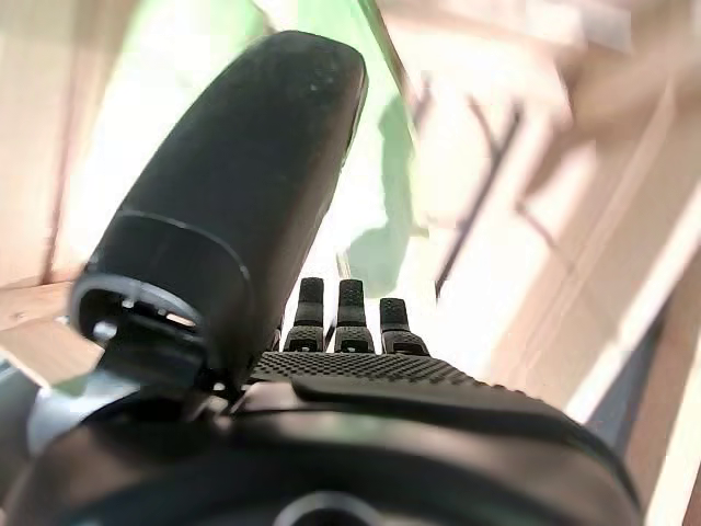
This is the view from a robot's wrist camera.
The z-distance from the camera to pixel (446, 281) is 9.6 inches.
